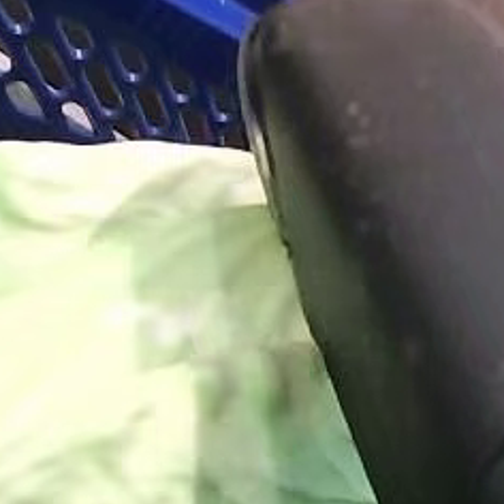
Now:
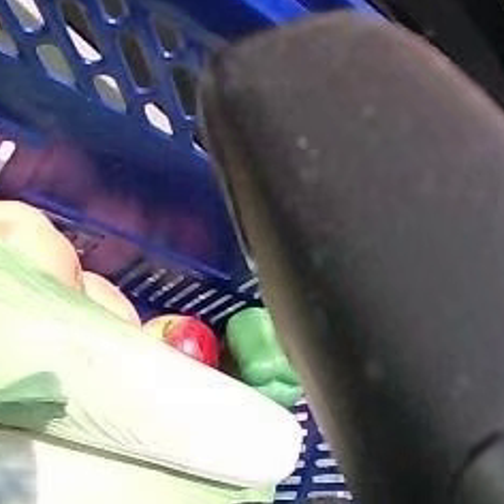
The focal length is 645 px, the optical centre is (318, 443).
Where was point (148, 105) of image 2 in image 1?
[65, 105]
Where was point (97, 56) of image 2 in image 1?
[7, 65]
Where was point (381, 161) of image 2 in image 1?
moved
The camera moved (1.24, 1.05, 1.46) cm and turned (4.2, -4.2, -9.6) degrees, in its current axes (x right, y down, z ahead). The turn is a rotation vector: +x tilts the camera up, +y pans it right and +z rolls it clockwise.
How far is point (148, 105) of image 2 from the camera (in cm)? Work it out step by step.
Same point in image 1: (65, 105)
Lens distortion: small
Corrected for the turn = (65, 105) rotated by (-4.2, 4.2, 9.6) degrees = (178, 139)
Shift in y = 139 - 105 = 34 px
Pixels from centre = 139 - 443 = -304 px
Depth = (focal length · move down - pixels from centre · move ahead) / shift = (645 · 1.05 - (-304) · 1.46) / 34 = (677.25 - (-443.84)) / 34 = 1121.09 / 34 = 33.0 cm
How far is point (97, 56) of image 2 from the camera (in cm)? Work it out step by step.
Same point in image 1: (7, 65)
Lens distortion: small
Corrected for the turn = (7, 65) rotated by (-4.2, 4.2, 9.6) degrees = (132, 96)
Shift in y = 96 - 56 = 40 px
Pixels from centre = 96 - 443 = -347 px
Depth = (focal length · move down - pixels from centre · move ahead) / shift = (645 · 1.05 - (-347) · 1.46) / 40 = (677.25 - (-506.62)) / 40 = 1183.87 / 40 = 29.6 cm
